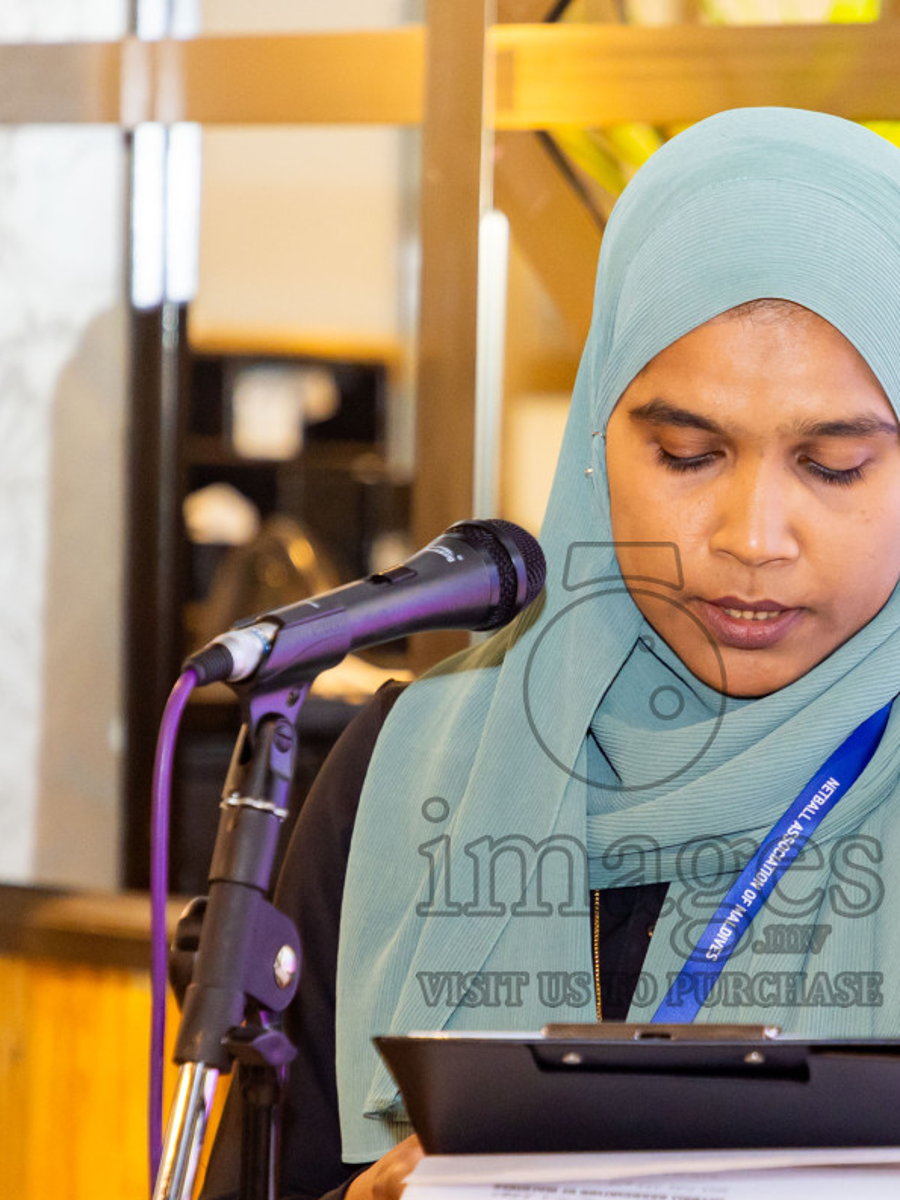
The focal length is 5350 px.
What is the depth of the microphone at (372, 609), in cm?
230.0
